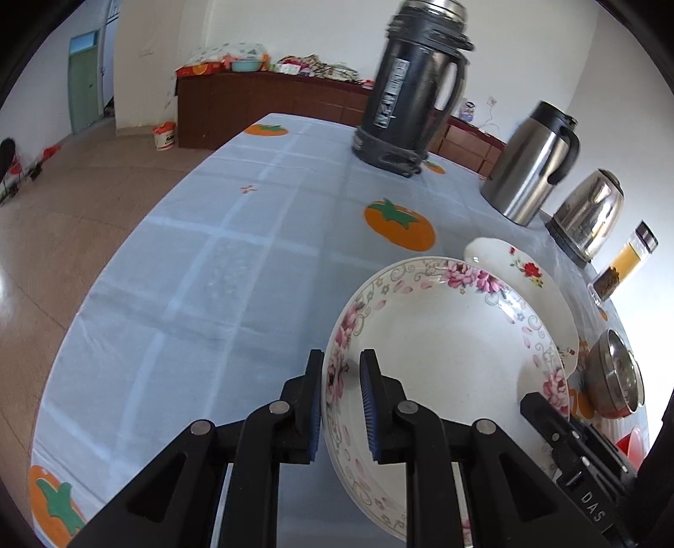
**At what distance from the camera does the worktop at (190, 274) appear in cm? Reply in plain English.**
Looks like 18.5 centimeters.

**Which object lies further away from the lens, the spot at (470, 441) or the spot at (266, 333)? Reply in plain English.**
That would be the spot at (266, 333).

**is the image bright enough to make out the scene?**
Yes, the room is well lit and the scene is easy to make out.

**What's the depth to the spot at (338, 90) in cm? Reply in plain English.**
153.5 centimeters or so.

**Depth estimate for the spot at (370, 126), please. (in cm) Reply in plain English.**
Its depth is about 34.8 centimeters.

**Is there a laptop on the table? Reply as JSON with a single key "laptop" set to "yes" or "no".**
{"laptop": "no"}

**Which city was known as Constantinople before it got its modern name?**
Istanbul was formerly known as Constantinople.

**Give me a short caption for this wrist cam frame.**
Gripper holding a floral-rimmed plate

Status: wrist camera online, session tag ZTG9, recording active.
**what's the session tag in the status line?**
The session tag is ZTG9.

